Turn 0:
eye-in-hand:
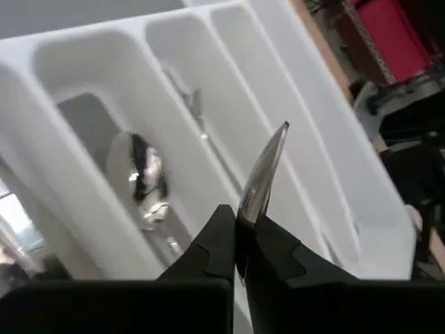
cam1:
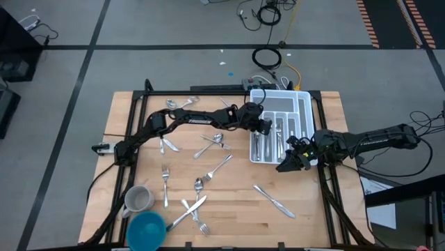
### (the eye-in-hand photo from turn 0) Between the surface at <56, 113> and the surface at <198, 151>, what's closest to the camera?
That's the surface at <56, 113>.

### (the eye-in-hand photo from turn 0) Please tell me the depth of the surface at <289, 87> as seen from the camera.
The camera is 25.8 cm from the surface at <289, 87>.

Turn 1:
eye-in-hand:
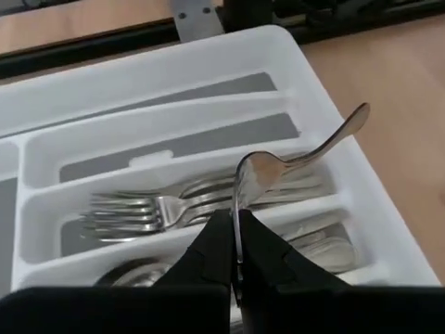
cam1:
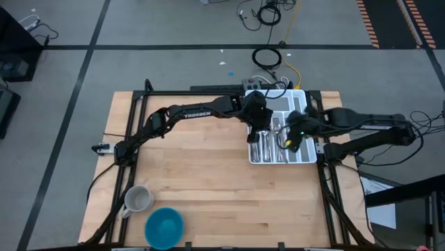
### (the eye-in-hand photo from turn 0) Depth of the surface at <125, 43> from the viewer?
It's about 13.9 cm away.

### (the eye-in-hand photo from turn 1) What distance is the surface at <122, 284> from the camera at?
Estimated at 19.0 cm.

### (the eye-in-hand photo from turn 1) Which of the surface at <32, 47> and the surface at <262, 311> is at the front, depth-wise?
It's the surface at <262, 311>.

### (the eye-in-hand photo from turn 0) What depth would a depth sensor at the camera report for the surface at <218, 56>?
Close to 19.6 cm.

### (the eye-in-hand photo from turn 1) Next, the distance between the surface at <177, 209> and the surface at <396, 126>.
22.7 cm or so.

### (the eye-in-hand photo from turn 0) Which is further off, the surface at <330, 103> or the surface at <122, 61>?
It would be the surface at <330, 103>.

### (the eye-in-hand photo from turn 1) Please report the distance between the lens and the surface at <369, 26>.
Its depth is about 36.9 cm.

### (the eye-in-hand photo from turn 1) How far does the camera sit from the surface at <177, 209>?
Maybe 23.8 cm.

